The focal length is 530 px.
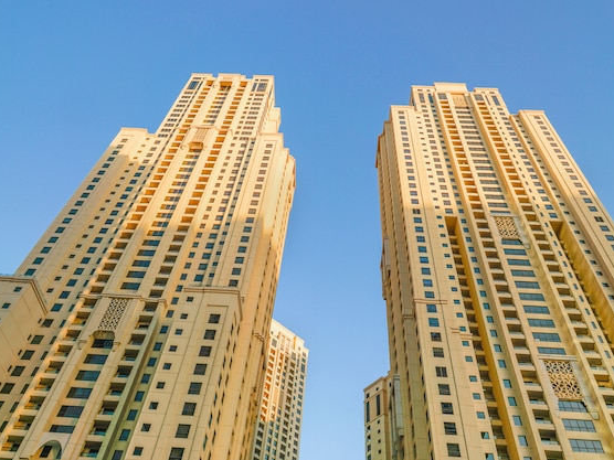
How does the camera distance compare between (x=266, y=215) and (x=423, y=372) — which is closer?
(x=423, y=372)

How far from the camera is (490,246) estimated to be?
72037mm

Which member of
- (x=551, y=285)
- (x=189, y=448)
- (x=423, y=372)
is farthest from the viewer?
(x=551, y=285)

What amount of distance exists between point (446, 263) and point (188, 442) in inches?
1530

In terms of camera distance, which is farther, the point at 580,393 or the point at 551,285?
the point at 551,285

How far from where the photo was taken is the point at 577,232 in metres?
72.7

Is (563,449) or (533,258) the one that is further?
(533,258)

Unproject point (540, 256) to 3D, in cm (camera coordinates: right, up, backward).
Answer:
(3020, -343, -6870)

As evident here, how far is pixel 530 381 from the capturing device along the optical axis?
55.5 m

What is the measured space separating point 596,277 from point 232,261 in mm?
45763

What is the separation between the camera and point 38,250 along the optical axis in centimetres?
6840

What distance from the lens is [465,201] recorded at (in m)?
78.6

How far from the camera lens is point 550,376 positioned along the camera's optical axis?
180 feet

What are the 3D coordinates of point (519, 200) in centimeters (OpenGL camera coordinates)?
(3162, 443, -7902)

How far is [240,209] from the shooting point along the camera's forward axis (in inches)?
3076

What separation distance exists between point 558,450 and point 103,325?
157ft

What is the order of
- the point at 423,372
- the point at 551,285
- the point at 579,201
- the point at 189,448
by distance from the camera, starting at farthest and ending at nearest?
the point at 579,201 → the point at 551,285 → the point at 423,372 → the point at 189,448

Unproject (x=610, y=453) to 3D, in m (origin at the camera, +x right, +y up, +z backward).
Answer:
(27.59, -20.42, -48.40)

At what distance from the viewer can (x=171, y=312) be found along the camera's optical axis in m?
63.4

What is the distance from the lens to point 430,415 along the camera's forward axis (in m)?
50.1

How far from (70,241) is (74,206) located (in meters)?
8.63

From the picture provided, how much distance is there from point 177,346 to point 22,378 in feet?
54.4

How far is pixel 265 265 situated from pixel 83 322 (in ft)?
79.1
